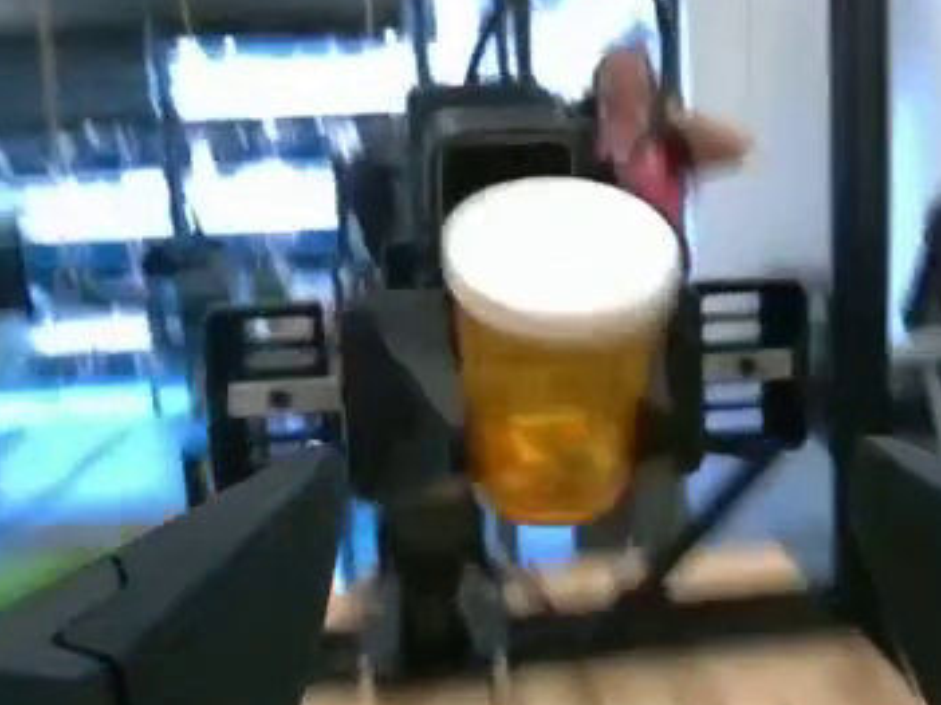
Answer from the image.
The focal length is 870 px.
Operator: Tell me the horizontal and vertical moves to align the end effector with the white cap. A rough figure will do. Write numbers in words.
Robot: Left: two millimetres, up: twelve millimetres
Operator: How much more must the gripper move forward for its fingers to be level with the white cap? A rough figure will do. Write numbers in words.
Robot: Fifty-four millimetres
